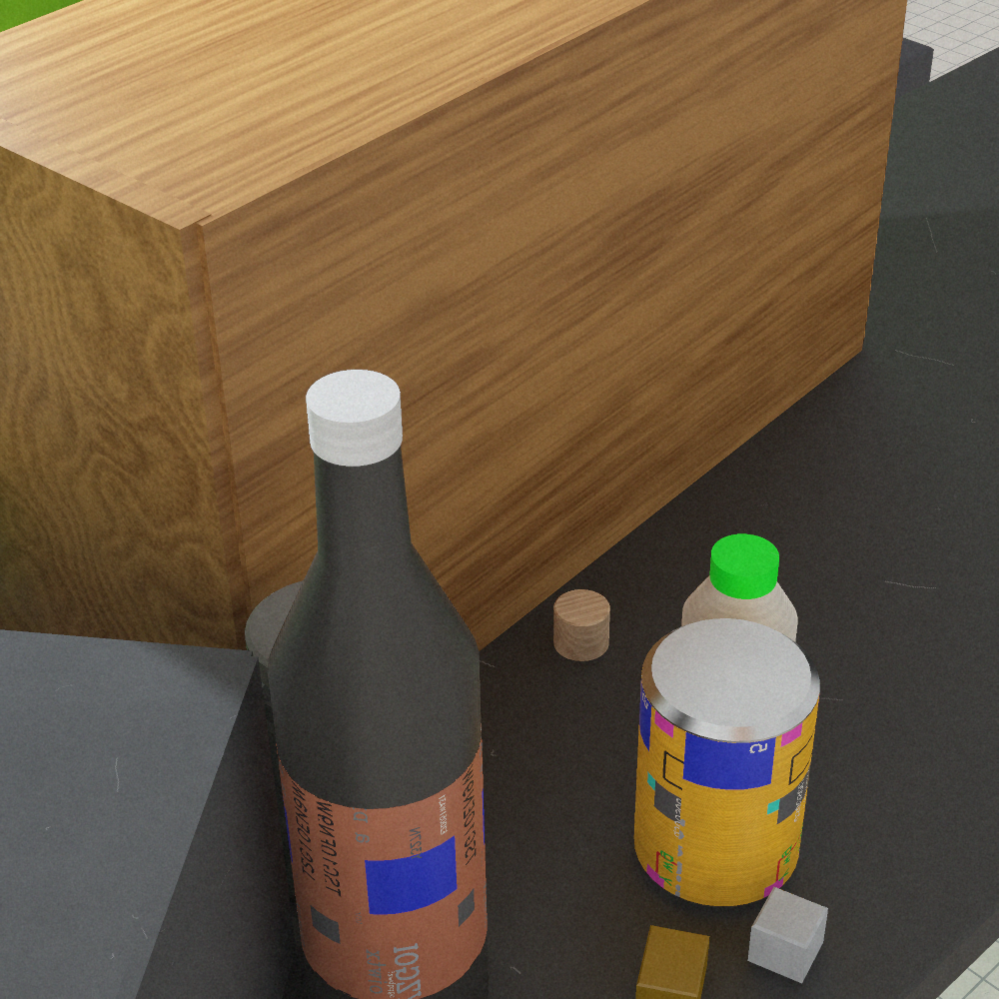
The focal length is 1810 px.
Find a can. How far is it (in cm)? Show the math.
Position in the image: (723, 760)
Edges: (710, 906), (736, 619)
Apparent span = √((736 − 710)² + (906 − 619)²) = 288 px
Physical span ≈ 12.7 cm
Depth = focal length × physical span ÷ apparent span = 1810 × 12.7 ÷ 288 = 79.8 cm
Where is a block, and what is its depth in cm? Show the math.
Position in the image: (672, 965)
Edges: (643, 961), (705, 973)
Apparent span = √((705 − 643)² + (973 − 961)²) = 63 px
Physical span ≈ 2.6 cm
Depth = focal length × physical span ÷ apparent span = 1810 × 2.6 ÷ 63 = 74.7 cm
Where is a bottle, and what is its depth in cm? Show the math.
Position in the image: (379, 729)
Edges: (269, 689), (479, 682)
Apparent span = √((479 − 269)² + (689 − 682)²) = 210 px
Physical span ≈ 7.4 cm
Depth = focal length × physical span ÷ apparent span = 1810 × 7.4 ÷ 210 = 63.8 cm
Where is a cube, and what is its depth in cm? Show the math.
Position in the image: (787, 934)
Edges: (772, 970), (802, 898)
Apparent span = √((802 − 772)² + (970 − 898)²) = 78 px
Physical span ≈ 3.3 cm
Depth = focal length × physical span ÷ apparent span = 1810 × 3.3 ÷ 78 = 76.6 cm
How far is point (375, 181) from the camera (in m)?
0.718
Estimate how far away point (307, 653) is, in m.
0.618
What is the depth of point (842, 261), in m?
1.072
